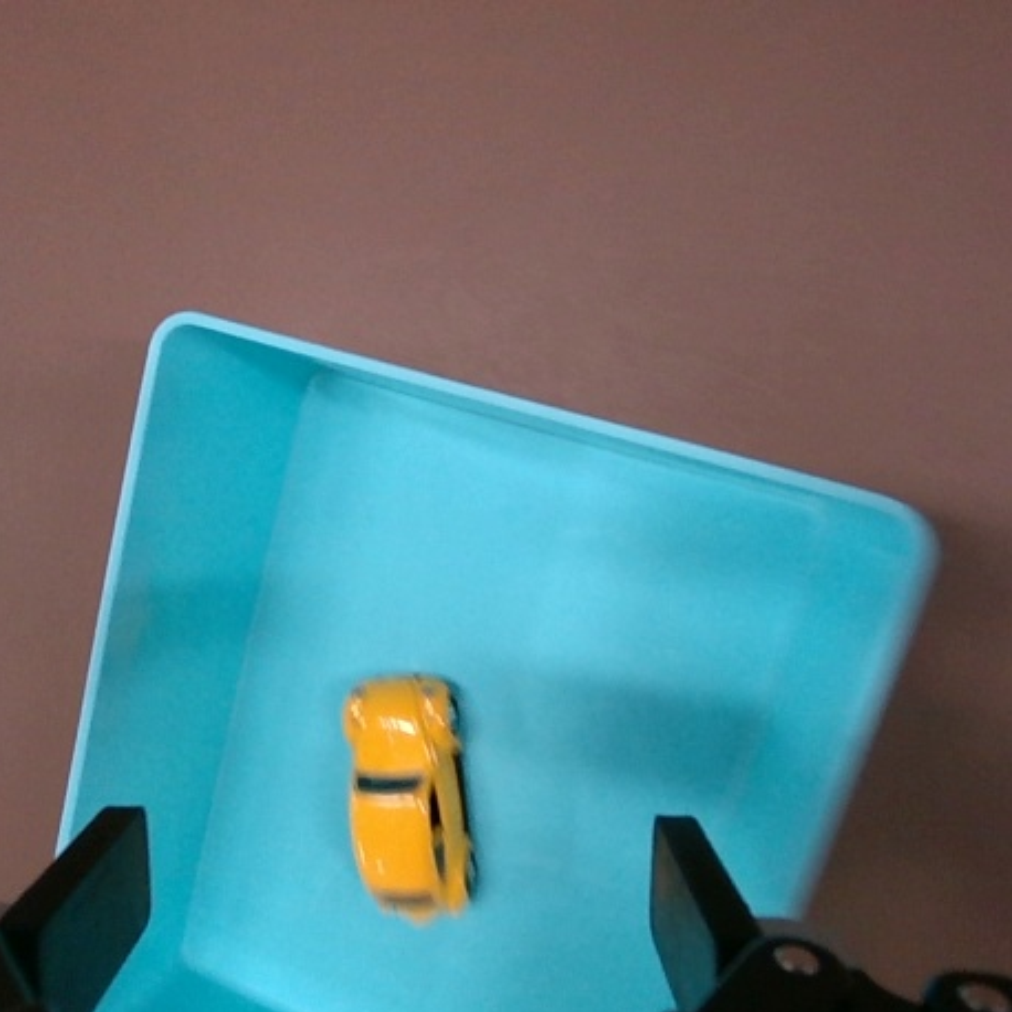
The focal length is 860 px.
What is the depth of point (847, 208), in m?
0.313
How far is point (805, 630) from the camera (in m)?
0.325
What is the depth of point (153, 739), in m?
0.348
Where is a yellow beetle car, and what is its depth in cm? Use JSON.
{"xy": [412, 840], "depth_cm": 34.5}
